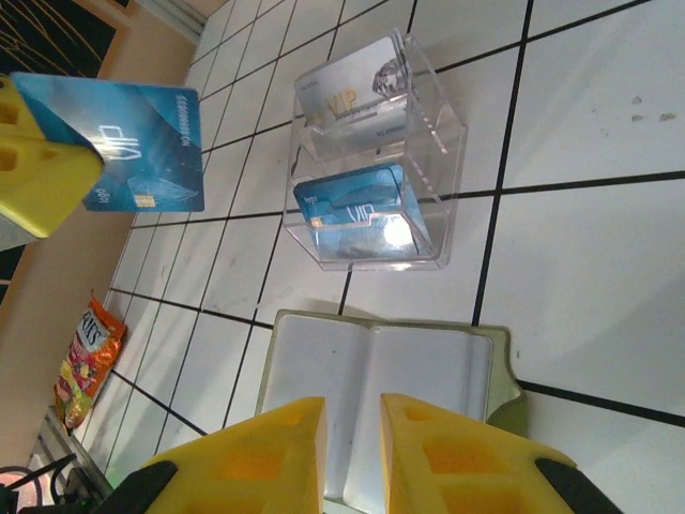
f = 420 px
So which is further, the whitish VIP card at column 348, row 91 or the snack bag at column 91, row 359?
A. the snack bag
B. the whitish VIP card
Answer: A.
Identify the one closer to the camera: pixel column 653, row 328 or pixel column 89, row 315.
A. pixel column 653, row 328
B. pixel column 89, row 315
Answer: A.
Quick one: depth of the blue card at column 353, row 214?
A. 12.1 cm
B. 25.9 cm
Answer: B.
